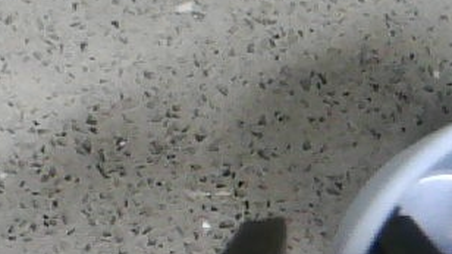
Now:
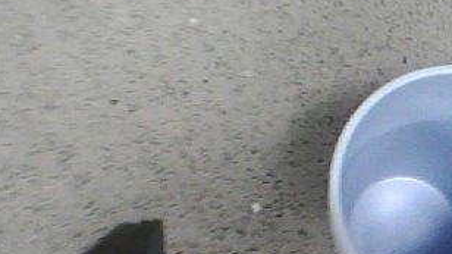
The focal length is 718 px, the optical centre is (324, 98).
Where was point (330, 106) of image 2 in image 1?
[322, 57]
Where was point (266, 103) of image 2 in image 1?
[218, 57]
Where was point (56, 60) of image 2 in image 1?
out of view
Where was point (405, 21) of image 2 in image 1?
out of view
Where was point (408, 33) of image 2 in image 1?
out of view
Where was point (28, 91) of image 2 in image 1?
out of view
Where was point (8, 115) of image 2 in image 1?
out of view
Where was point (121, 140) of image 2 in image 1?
out of view
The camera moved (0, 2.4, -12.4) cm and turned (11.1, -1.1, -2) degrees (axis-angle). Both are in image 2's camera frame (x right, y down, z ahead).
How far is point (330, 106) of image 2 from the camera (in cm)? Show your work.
Match in image 1: (322, 57)
Lens distortion: small
With the camera's turn undone = (322, 57) rotated by (-11.1, 1.1, 2) degrees = (335, 197)
Shift in y = 197 - 106 = 91 px
Pixels from centre = 197 - 98 = 99 px
Depth = (focal length * move down - pixels from centre * move ahead) / shift = (718 * 2.4 - 99 * (-12.4)) / 91 = (1723.2 - (-1227.6)) / 91 = 2950.8 / 91 = 32.4 cm
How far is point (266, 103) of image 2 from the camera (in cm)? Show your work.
Match in image 1: (218, 57)
Lens distortion: small
With the camera's turn undone = (218, 57) rotated by (-11.1, 1.1, 2) degrees = (230, 193)
Shift in y = 193 - 103 = 90 px
Pixels from centre = 193 - 98 = 95 px
Depth = (focal length * move down - pixels from centre * move ahead) / shift = (718 * 2.4 - 95 * (-12.4)) / 90 = (1723.2 - (-1178)) / 90 = 2901.2 / 90 = 32.2 cm
